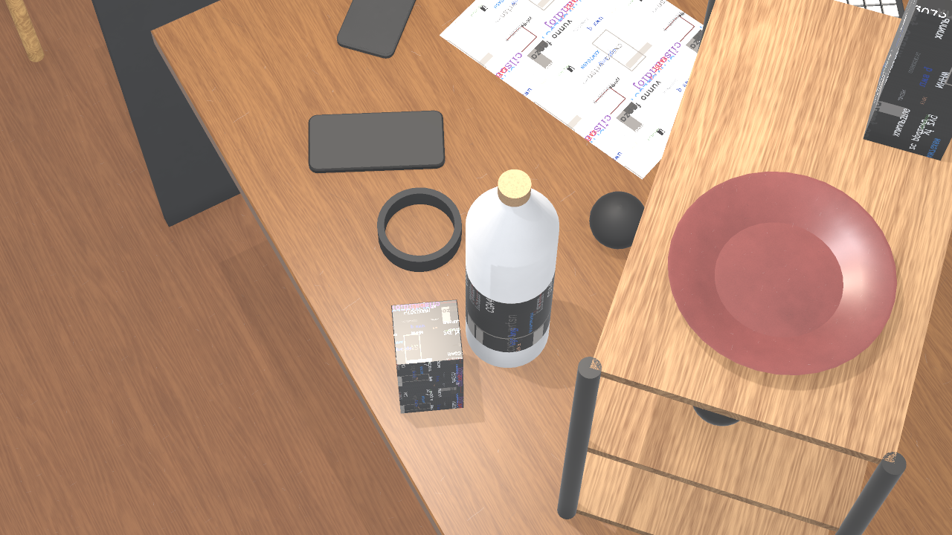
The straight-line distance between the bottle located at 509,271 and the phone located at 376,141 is 0.37 m.
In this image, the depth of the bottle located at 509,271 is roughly 1.57 m.
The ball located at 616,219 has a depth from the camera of 1.79 m.
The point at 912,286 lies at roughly 1.42 m from the camera.
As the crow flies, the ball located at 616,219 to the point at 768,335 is 0.42 m.
